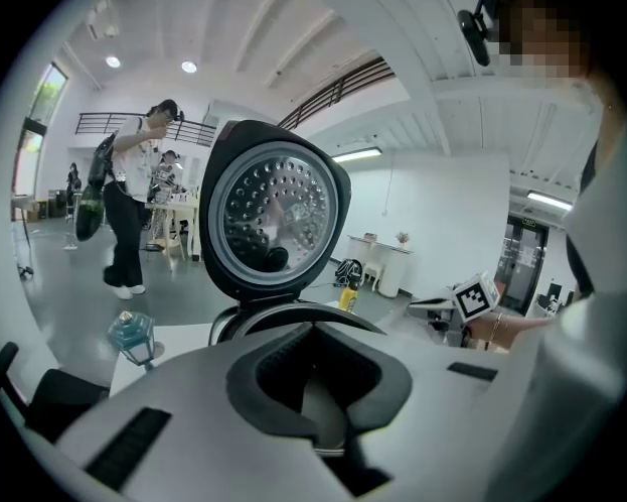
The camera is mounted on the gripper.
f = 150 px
The photo places pixel (413,221) at a depth of two hundred twenty centimetres.
The actual distance between pixel (450,206) and pixel (318,125) is close to two hundred forty-eight centimetres.
Between pixel (451,281) and pixel (187,276), the object deeper in the scene is pixel (451,281).
Along the camera's viewing axis, pixel (317,233) is thirty centimetres out.
Pixel (413,221) and pixel (225,298) are two hundred seventy-nine centimetres apart.
